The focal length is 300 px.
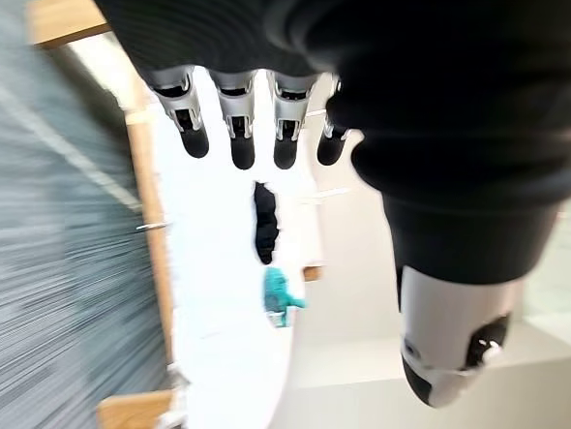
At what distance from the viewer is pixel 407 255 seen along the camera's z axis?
79 mm

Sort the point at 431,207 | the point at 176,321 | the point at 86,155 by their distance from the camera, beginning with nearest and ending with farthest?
the point at 431,207 < the point at 176,321 < the point at 86,155

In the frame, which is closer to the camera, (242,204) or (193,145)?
(193,145)

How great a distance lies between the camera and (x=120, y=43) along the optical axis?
7.9 centimetres

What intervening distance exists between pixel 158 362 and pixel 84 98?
3.398 ft

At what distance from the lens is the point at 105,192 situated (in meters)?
1.106

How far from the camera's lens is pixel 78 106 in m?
1.060

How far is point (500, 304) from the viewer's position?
7.7 centimetres

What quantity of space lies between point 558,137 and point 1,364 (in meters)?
0.989

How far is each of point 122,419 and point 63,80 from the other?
1074 millimetres

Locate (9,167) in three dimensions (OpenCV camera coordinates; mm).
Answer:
(-720, -123, 804)

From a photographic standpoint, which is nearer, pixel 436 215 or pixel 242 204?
pixel 436 215

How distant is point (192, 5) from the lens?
0.065 meters

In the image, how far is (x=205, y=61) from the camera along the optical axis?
3.19 inches

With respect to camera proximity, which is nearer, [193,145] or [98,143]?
[193,145]

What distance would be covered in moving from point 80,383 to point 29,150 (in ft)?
2.209

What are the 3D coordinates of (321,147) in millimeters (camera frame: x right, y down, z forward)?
(21, -38, 175)

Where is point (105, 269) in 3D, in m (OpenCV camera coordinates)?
(-0.616, 0.191, 1.043)

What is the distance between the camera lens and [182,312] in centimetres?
81.3

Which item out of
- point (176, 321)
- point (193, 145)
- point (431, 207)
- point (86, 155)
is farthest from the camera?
point (86, 155)

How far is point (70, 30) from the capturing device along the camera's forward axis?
2.819 feet

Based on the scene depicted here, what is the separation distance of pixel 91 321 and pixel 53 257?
22.9 centimetres

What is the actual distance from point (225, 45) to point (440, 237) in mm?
68
